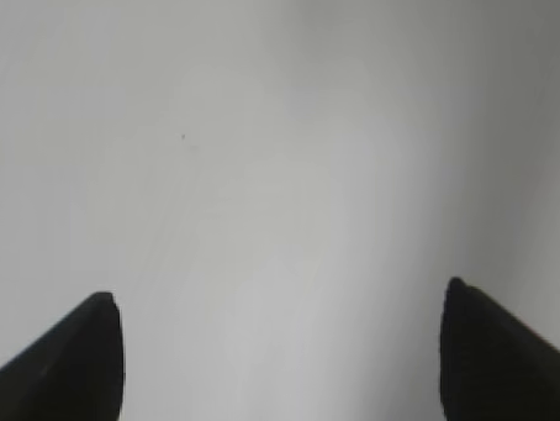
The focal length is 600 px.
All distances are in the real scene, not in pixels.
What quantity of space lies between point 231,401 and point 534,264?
16.1 centimetres

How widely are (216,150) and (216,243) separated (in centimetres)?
4.5

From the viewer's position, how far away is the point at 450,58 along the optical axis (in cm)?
25.6

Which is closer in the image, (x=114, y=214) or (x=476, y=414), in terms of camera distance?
(x=476, y=414)

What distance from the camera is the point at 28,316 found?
31.4 centimetres

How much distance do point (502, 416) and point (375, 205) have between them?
0.184m

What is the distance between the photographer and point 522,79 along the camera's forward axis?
25.4 cm

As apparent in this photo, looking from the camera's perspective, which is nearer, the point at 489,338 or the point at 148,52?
the point at 489,338

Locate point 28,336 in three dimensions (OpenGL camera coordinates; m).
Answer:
(-0.130, -0.065, -0.317)

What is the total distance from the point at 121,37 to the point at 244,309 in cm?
13.9

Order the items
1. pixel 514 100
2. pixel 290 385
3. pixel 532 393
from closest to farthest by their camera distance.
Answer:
pixel 532 393, pixel 514 100, pixel 290 385

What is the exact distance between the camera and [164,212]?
290mm

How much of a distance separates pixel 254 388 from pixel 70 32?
191 millimetres

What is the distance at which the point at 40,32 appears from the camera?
0.912 ft

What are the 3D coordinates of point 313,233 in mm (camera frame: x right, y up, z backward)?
(16, -11, -283)

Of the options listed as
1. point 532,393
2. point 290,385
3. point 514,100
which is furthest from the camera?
point 290,385

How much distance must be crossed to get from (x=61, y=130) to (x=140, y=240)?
0.209 feet

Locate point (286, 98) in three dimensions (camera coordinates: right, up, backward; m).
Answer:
(0.003, 0.050, -0.269)

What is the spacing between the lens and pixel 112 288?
11.97 inches

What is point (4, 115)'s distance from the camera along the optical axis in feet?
0.951

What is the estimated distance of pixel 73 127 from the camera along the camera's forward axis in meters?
0.287

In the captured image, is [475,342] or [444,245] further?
[444,245]

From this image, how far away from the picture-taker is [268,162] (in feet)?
0.910
